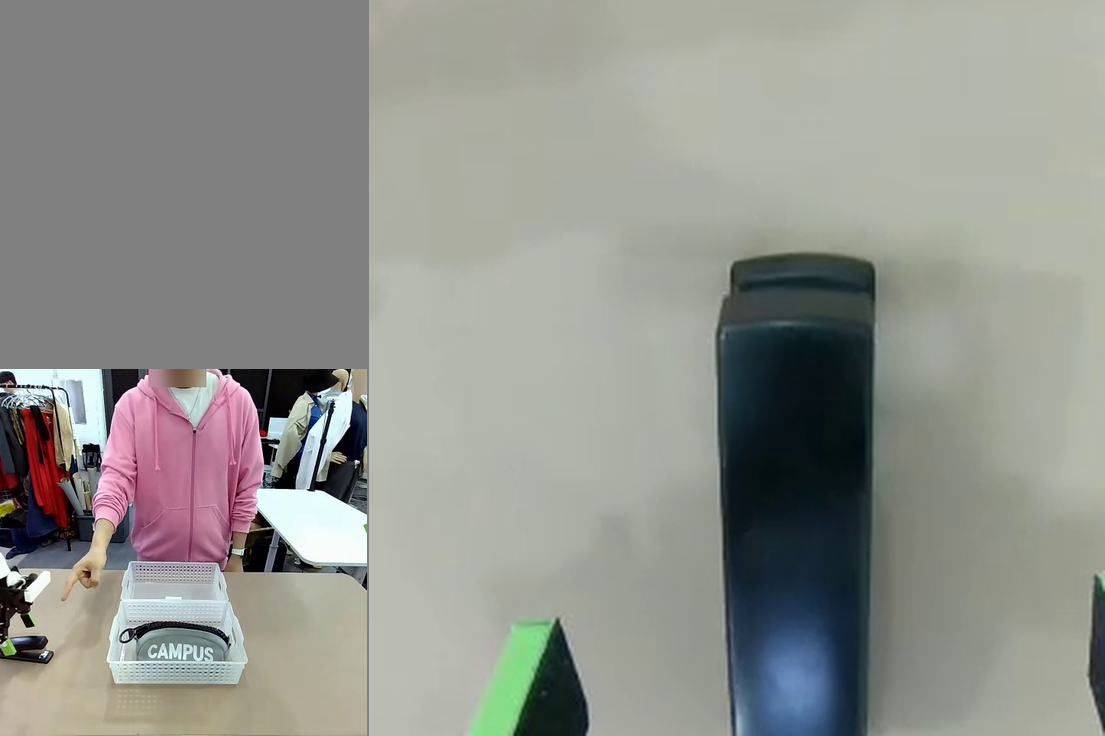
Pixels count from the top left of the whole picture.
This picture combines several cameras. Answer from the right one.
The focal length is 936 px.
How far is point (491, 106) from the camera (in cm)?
21.3
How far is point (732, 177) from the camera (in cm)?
21.2
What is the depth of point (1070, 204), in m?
0.209
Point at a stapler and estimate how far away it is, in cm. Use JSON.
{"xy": [799, 528], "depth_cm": 17.1}
